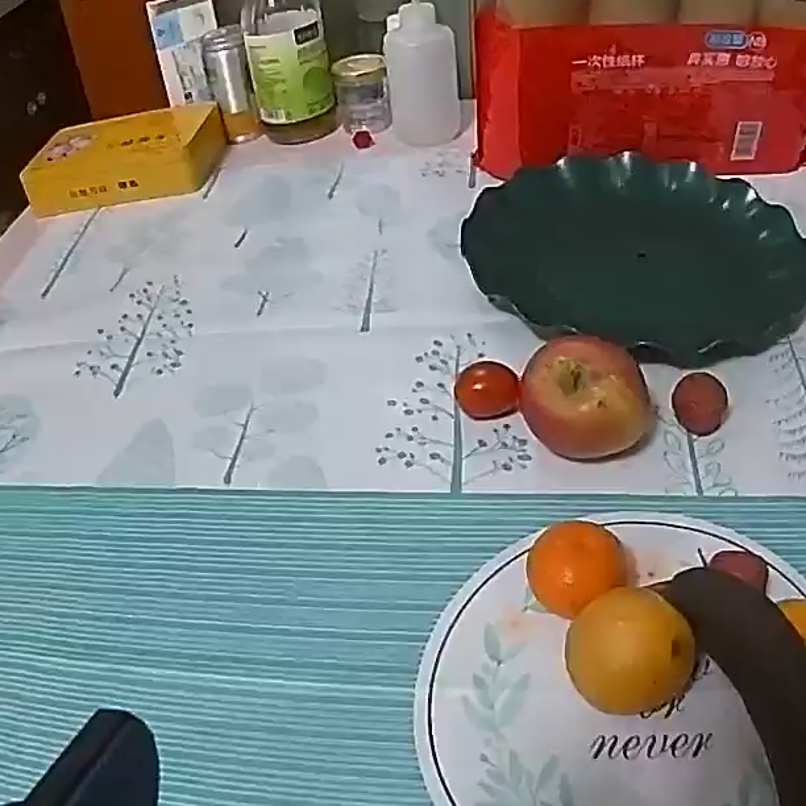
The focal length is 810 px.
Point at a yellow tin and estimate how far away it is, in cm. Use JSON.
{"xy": [125, 158], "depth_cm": 63.1}
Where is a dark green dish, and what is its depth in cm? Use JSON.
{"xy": [639, 253], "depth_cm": 55.5}
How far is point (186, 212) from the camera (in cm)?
64.0
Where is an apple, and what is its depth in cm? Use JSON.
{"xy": [586, 398], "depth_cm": 40.1}
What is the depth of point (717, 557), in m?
0.368
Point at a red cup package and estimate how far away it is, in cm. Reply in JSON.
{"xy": [639, 46], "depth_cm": 52.6}
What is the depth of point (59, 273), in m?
0.595
